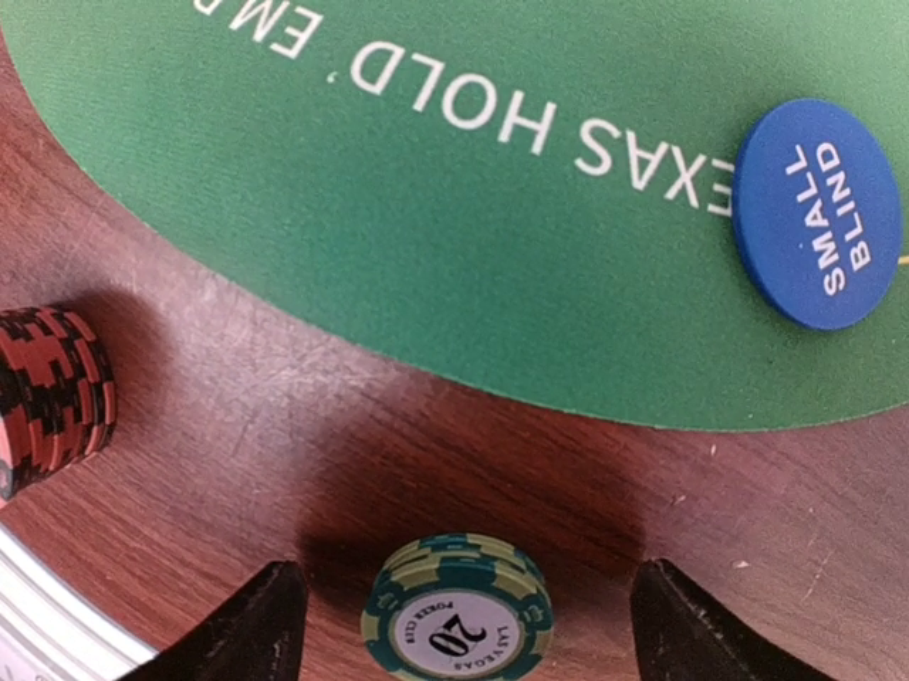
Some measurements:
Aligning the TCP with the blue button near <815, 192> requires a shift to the right.
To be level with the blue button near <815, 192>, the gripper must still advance 1.8 cm.
